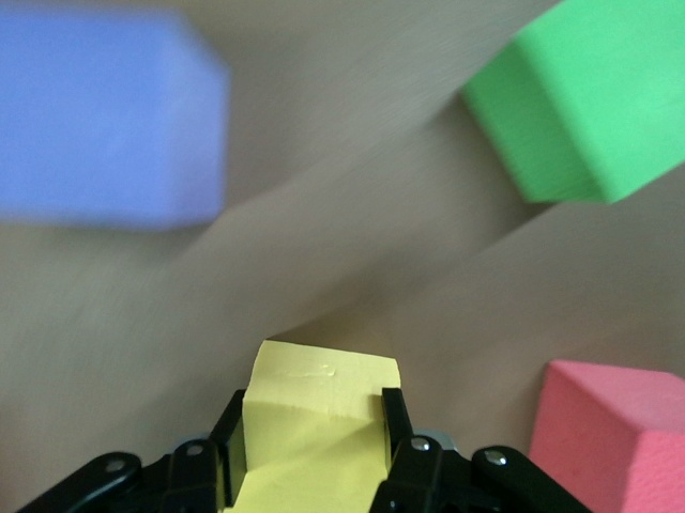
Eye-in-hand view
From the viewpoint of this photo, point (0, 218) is 7 in away.
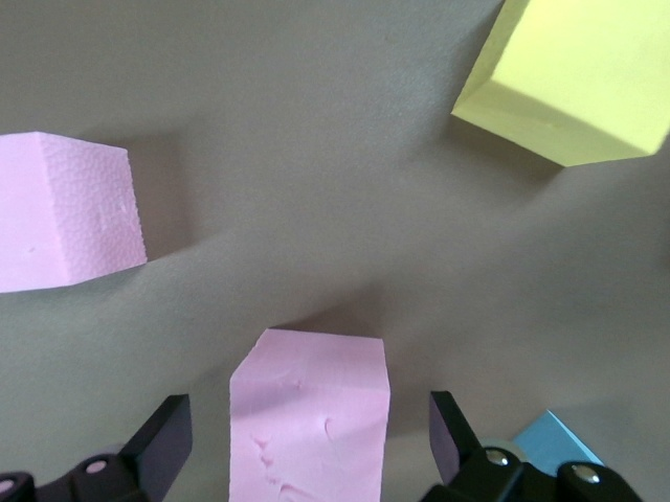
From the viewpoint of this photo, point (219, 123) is 8 in away.
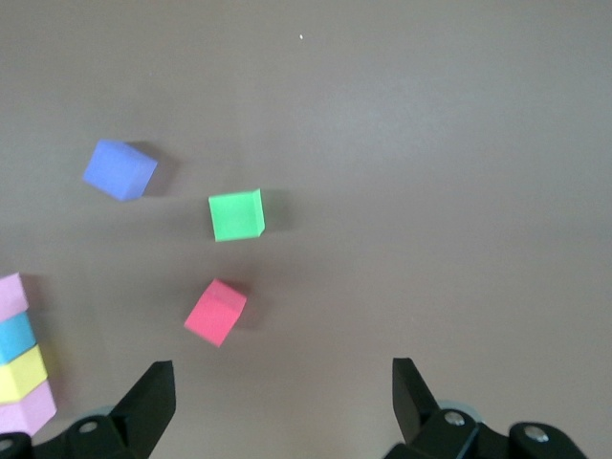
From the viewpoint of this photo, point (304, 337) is 23 in away.
